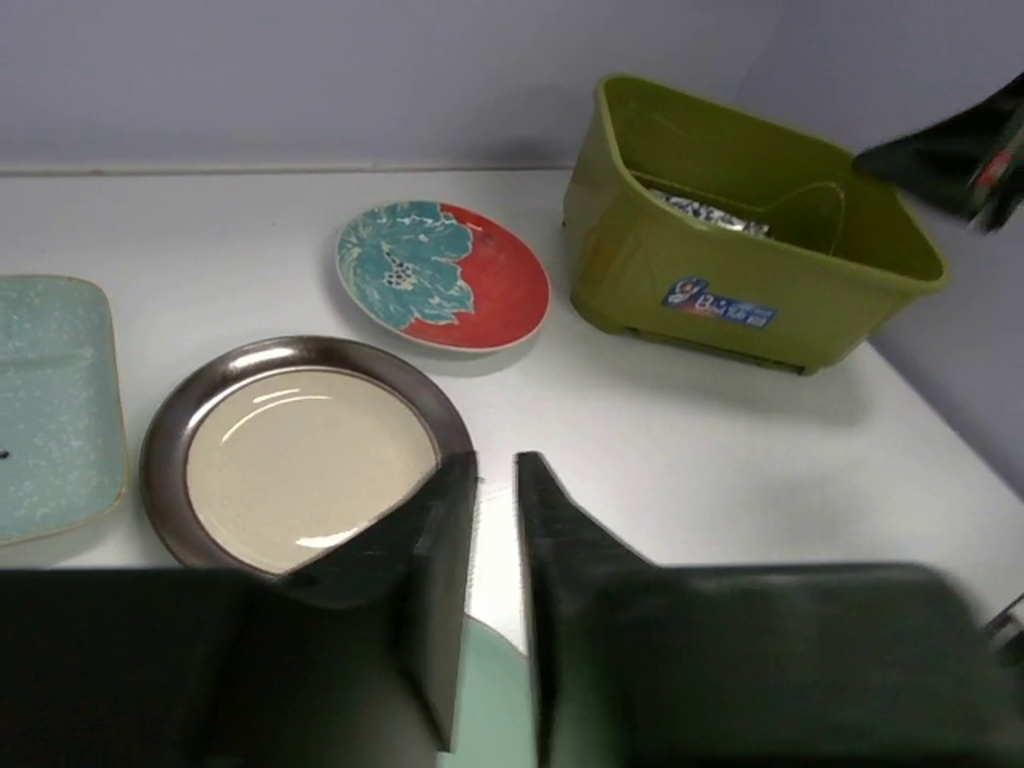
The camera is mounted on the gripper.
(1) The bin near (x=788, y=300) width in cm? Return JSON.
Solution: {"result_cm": 37.0}
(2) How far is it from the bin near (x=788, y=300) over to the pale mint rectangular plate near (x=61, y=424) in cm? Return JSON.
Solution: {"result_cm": 61.3}
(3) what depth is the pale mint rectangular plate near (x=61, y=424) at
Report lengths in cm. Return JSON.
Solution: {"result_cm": 40.8}
